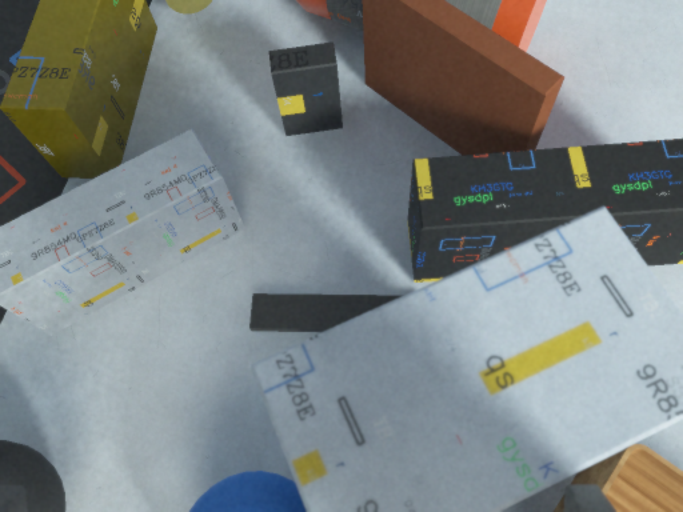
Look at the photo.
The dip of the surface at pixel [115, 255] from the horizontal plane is 90°.
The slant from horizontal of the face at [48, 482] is 82°.
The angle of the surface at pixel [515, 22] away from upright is 41°.
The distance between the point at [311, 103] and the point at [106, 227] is 0.118 m.
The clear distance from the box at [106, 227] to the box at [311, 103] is 0.045 m.
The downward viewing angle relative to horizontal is 66°.
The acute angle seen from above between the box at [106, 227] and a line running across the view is 31°.
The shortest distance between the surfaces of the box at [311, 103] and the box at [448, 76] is 0.020 m.
